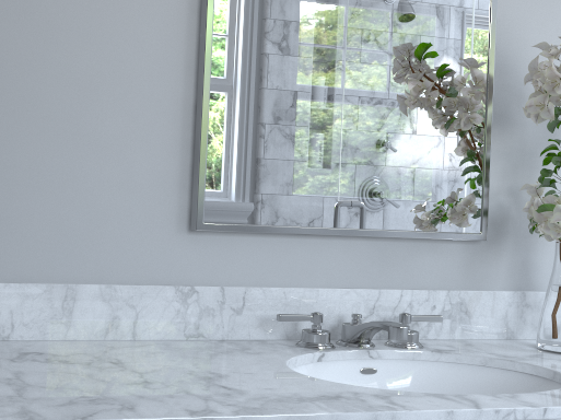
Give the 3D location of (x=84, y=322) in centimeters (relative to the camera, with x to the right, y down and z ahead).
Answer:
(-38, 22, 187)

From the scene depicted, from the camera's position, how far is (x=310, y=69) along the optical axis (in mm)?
2046

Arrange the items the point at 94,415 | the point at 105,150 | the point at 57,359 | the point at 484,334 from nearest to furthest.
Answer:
the point at 94,415
the point at 57,359
the point at 105,150
the point at 484,334

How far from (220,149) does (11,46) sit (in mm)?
465

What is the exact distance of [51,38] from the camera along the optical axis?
1.84 m

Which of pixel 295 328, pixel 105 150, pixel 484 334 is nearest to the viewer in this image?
pixel 105 150

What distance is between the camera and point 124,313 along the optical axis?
6.25ft

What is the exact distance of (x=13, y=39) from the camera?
1.81 metres

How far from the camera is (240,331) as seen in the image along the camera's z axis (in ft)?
6.59

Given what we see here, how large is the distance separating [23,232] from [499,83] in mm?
1135

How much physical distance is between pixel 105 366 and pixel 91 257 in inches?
13.0

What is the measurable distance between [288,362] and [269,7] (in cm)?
73

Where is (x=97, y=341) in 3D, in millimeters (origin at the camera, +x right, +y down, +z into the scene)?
(-355, 257, 1873)

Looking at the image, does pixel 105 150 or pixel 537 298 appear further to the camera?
pixel 537 298

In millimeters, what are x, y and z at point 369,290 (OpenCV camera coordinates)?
(188, 172, 2130)

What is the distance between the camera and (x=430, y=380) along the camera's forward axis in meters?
2.03

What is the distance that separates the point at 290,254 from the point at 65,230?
1.60ft

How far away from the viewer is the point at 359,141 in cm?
210

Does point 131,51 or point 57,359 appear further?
point 131,51

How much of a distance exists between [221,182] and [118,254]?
0.26m

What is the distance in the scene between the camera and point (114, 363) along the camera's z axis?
5.44ft

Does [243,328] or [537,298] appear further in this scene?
[537,298]

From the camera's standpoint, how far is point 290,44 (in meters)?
2.03
